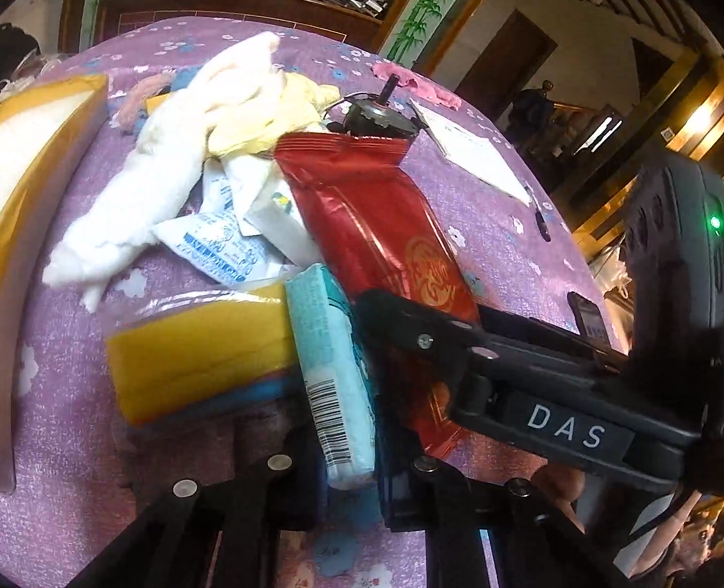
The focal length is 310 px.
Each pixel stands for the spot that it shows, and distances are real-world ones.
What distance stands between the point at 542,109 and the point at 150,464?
11.417 ft

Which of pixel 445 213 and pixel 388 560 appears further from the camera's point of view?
pixel 445 213

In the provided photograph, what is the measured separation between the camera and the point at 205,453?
9.2 cm

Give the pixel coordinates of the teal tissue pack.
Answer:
[334, 372]

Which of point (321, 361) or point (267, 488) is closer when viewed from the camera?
point (267, 488)

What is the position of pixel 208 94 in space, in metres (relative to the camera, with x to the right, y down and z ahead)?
(-0.078, -0.108, 0.124)

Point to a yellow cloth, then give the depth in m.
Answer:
(269, 120), 0.148 m

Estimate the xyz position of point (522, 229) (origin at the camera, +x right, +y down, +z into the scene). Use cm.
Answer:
(19.3, -8.1, 33.3)

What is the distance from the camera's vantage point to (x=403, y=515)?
6.1cm

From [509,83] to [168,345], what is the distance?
4853 mm

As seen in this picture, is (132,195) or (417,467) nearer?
(417,467)

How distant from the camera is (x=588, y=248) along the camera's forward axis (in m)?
1.91

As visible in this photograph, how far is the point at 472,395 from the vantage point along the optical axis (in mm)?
75

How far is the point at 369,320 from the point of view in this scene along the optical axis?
11.1cm

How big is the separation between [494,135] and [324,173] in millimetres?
636

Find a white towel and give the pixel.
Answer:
[163,176]

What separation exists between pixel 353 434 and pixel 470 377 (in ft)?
0.12

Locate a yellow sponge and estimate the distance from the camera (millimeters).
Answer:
(198,352), 92 millimeters

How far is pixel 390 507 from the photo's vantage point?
6.3 centimetres

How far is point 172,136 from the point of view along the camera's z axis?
11.2 cm

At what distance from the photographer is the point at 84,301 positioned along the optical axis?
0.10 metres
